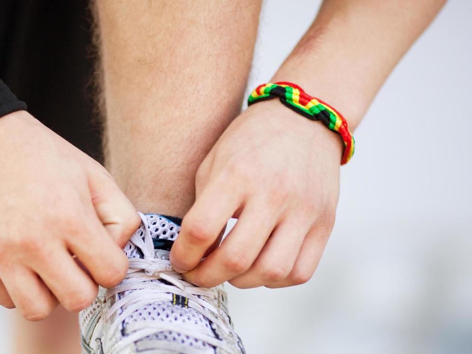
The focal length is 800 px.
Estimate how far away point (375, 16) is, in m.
0.607
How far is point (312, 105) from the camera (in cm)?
54.6
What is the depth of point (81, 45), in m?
0.753
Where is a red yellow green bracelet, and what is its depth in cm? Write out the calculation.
Position in the image: (308, 110)
Edges: (262, 84), (354, 139)
Apparent size = √((354 - 262)² + (139 - 84)²) = 107 px
Actual size ≈ 7.4 cm
Distance from the camera = focal length · actual size / apparent size = 800 · 7.4 / 107 = 55.3 cm
